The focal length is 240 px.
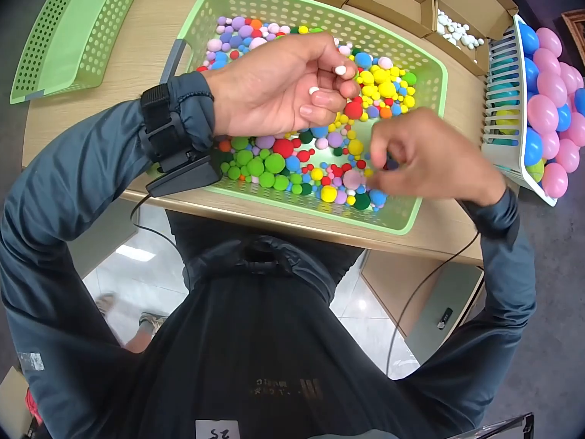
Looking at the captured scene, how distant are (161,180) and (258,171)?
0.128 metres

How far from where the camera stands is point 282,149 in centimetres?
29.2

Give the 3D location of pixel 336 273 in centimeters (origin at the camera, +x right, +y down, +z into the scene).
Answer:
(10.9, 13.6, 57.3)

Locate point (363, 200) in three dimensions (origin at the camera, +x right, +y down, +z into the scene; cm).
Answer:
(10.2, -2.8, 32.5)

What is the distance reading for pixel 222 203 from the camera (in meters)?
0.328

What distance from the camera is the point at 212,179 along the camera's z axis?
0.202m

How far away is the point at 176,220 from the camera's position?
0.542m

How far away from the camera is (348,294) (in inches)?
51.21

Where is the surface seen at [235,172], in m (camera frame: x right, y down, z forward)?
(-0.073, -0.060, 0.291)

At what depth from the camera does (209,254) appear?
47.8 centimetres

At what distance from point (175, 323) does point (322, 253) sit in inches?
13.94

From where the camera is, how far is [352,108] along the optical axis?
29.3cm

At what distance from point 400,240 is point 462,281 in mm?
369

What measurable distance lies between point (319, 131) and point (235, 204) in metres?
0.157

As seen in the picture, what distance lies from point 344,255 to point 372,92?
40.3 cm

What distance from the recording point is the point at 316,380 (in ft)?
0.715

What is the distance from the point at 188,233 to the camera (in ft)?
1.836
